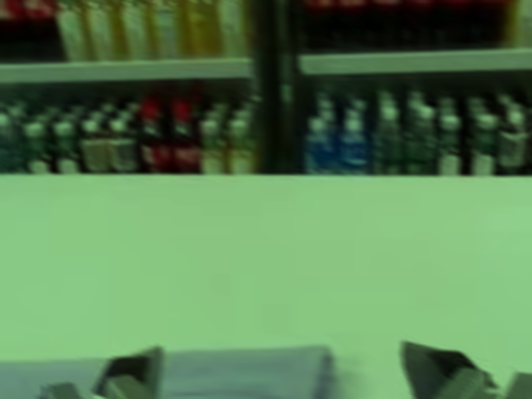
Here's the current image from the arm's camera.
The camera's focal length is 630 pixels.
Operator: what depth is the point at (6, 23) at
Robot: 1.48 meters
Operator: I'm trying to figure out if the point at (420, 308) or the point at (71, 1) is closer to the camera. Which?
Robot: The point at (420, 308)
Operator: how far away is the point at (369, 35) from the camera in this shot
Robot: 1.40 meters
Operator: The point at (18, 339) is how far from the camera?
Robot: 0.44 meters
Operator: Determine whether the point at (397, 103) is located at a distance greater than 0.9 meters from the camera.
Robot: Yes
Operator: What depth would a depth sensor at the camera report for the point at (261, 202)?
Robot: 0.60 meters
